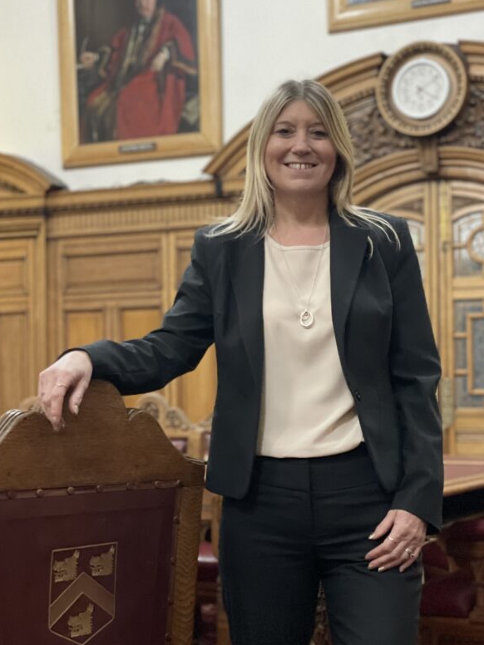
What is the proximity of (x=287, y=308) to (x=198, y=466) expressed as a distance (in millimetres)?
379

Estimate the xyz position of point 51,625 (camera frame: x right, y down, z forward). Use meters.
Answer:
(-0.35, 0.56, 2.11)

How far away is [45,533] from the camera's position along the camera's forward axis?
210cm

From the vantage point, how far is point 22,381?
949cm

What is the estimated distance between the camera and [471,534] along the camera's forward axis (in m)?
3.99

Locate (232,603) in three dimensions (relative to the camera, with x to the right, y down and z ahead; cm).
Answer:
(-2, 60, 240)

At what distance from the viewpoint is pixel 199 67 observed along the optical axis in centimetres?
897

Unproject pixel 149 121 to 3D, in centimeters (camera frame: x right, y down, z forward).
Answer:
(-75, -162, 919)

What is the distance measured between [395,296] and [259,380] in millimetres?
357

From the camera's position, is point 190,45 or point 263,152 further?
point 190,45

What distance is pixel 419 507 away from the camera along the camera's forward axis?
90.2 inches

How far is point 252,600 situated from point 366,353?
0.57 m

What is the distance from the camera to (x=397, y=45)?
822 centimetres

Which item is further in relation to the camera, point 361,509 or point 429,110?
point 429,110

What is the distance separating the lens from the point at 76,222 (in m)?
9.29

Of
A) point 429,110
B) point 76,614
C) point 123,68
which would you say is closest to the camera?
point 76,614

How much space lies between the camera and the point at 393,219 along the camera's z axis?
99.4 inches

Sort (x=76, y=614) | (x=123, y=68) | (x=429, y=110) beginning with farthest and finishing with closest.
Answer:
1. (x=123, y=68)
2. (x=429, y=110)
3. (x=76, y=614)

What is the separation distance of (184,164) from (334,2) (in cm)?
169

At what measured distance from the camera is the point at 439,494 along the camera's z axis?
235cm

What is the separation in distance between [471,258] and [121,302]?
2.86m

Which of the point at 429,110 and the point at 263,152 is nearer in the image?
the point at 263,152

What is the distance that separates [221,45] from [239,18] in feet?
0.80
